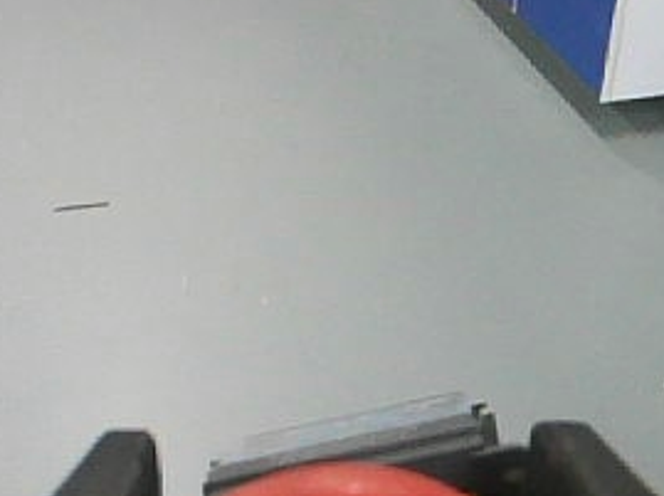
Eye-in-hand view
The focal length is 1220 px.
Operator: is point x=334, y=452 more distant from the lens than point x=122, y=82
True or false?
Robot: false
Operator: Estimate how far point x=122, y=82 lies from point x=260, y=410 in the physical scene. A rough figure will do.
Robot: 1.0 meters
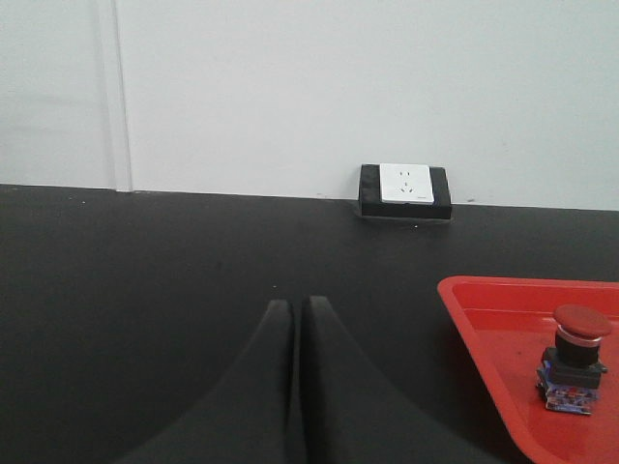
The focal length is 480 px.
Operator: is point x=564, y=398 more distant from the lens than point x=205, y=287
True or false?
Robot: false
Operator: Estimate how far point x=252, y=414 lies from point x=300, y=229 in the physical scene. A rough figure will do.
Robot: 0.7 meters
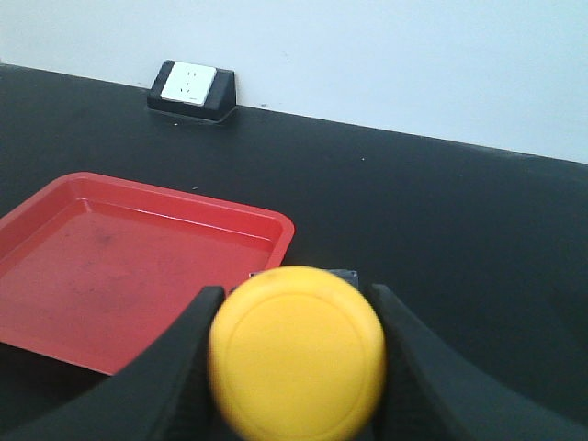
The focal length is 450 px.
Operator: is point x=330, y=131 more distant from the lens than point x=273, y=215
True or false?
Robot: true
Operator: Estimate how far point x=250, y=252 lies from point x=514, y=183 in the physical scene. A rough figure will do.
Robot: 0.4 meters
